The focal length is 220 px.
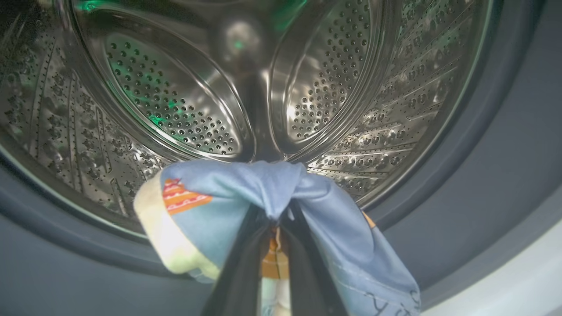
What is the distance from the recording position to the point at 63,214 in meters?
0.14

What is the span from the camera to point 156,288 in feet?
0.49

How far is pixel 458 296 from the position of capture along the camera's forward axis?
0.14 meters

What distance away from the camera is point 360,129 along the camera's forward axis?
0.42 meters

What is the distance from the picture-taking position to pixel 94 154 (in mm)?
293

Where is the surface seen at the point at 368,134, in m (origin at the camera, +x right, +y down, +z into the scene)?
(0.164, -0.066, 0.400)

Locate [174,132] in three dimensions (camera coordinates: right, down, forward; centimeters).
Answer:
(-20.6, -7.4, 42.1)

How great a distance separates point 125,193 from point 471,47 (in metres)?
0.40

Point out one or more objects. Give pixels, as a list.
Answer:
- held garment (246, 188)

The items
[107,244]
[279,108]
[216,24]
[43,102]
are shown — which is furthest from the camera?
[279,108]

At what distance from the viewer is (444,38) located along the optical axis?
26.5cm

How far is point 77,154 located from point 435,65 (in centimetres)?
49.1

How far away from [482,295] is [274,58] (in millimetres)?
393

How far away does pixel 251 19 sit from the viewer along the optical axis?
0.33 m

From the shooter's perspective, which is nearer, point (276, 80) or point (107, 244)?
point (107, 244)

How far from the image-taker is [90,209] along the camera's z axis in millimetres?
164

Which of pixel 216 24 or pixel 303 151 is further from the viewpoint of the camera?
pixel 303 151

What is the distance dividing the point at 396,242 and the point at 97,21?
1.554 ft
